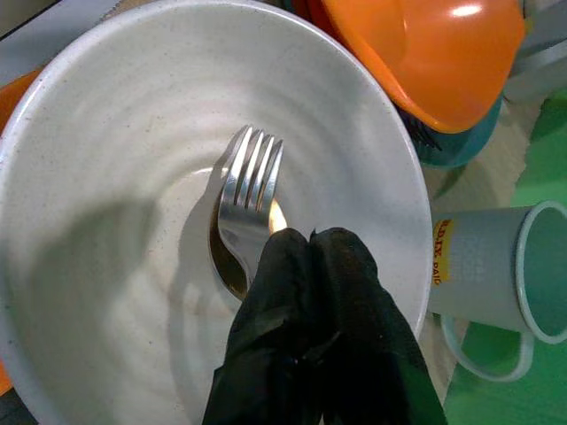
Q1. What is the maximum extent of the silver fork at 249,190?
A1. I make the silver fork at 249,190 about 5.8 cm.

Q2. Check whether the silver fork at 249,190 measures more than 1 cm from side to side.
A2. Yes.

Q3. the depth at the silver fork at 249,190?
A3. It's about 15.3 cm away.

